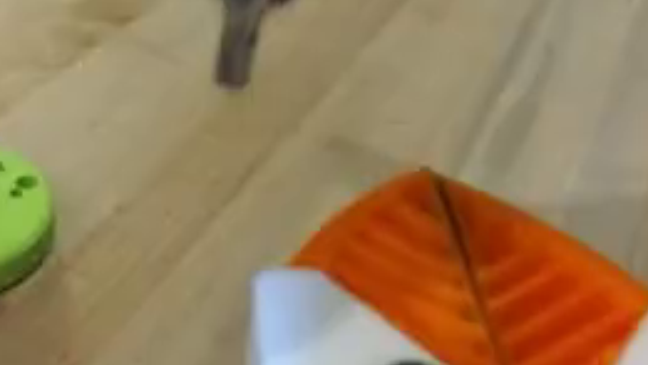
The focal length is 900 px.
Find the distance between the surface at (11,50) and the camera. Use a full sentence.

In this image, the depth of the surface at (11,50) is roughly 0.515 m.

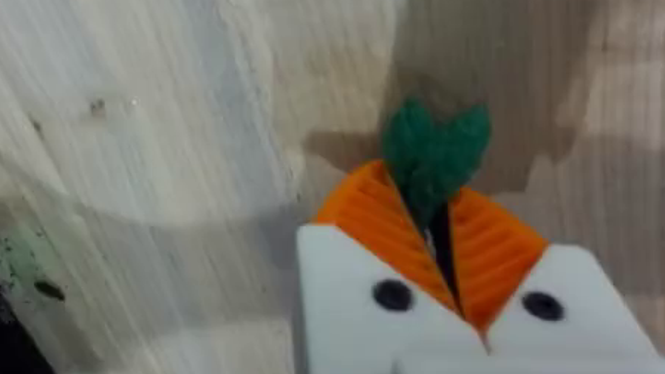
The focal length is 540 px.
Find the distance between the dark-green leafy vegetable at (436,153) and the camera. Use a full sentence.

In this image, the depth of the dark-green leafy vegetable at (436,153) is roughly 0.198 m.

